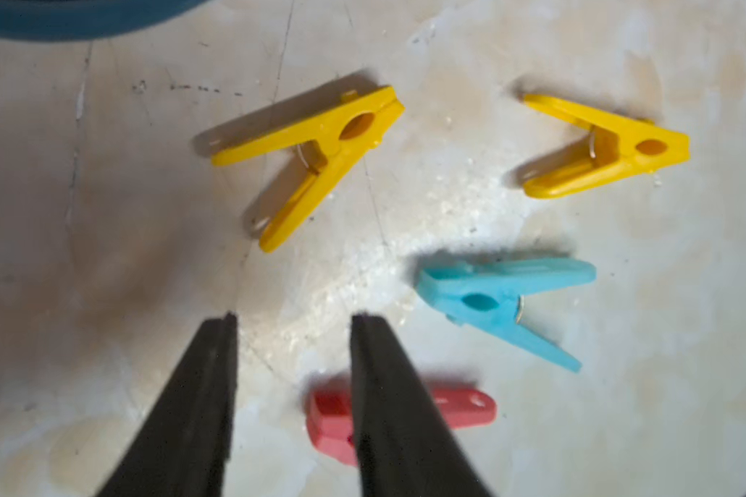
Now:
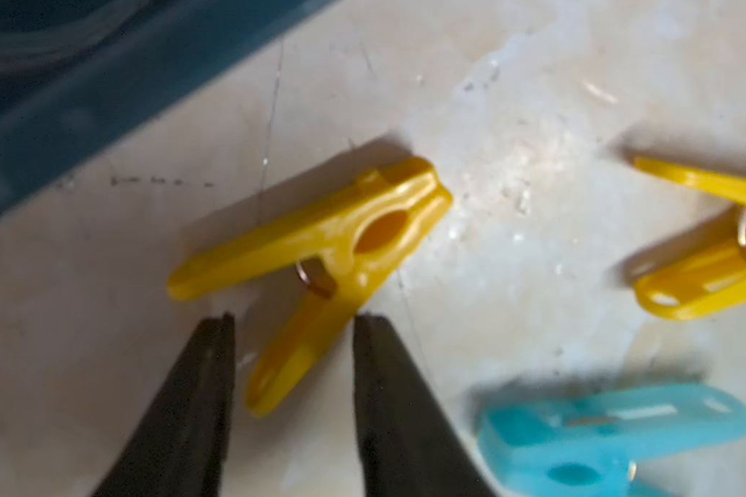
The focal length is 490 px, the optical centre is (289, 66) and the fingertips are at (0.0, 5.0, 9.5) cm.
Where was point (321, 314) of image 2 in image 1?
[312, 187]
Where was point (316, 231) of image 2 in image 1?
[313, 123]
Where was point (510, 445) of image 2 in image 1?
[436, 279]
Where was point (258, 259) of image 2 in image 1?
[271, 141]
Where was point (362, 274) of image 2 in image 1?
[342, 156]
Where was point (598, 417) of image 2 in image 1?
[498, 270]
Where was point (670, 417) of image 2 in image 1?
[545, 270]
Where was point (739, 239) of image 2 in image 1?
[590, 153]
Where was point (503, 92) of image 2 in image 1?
[438, 46]
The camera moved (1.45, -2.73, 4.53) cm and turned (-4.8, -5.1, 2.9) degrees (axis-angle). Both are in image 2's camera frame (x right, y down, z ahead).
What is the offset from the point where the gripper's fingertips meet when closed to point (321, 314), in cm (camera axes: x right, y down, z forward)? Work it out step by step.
In image 1: (312, 187)
Lens distortion: small
Corrected for the turn = (312, 187) rotated by (4.8, 5.1, -2.9) degrees = (360, 143)
Shift in y = 143 − 314 = -171 px
Pixels from centre = 143 − 66 = 77 px
Depth = (focal length × move down − pixels from centre × move ahead) ÷ shift = (490 × (-2.73) − 77 × 4.53) ÷ (-171) = (-1337.7 − 348.81) ÷ (-171) = -1686.51 ÷ (-171) = 9.9 cm
Right of the camera ≈ 0.6 cm
Down from the camera ≈ 4.7 cm
Offset = (right, down, depth) − fingertips = (0.6, 4.7, 9.9) − (0.0, 5.0, 9.5) = (0.6, -0.3, 0.4) cm
Between the fingers? yes
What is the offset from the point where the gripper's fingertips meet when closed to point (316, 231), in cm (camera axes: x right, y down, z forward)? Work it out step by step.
In image 1: (313, 123)
Lens distortion: small
Corrected for the turn = (313, 123) rotated by (4.8, 5.1, -2.9) degrees = (359, 80)
Shift in y = 80 − 231 = -151 px
Pixels from centre = 80 − 66 = 14 px
Depth = (focal length × move down − pixels from centre × move ahead) ÷ shift = (490 × (-2.73) − 14 × 4.53) ÷ (-151) = (-1337.7 − 63.42) ÷ (-151) = -1401.12 ÷ (-151) = 9.3 cm
Right of the camera ≈ 0.5 cm
Down from the camera ≈ 2.9 cm
Offset = (right, down, depth) − fingertips = (0.5, 2.9, 9.3) − (0.0, 5.0, 9.5) = (0.5, -2.1, -0.2) cm
Between the fingers? no
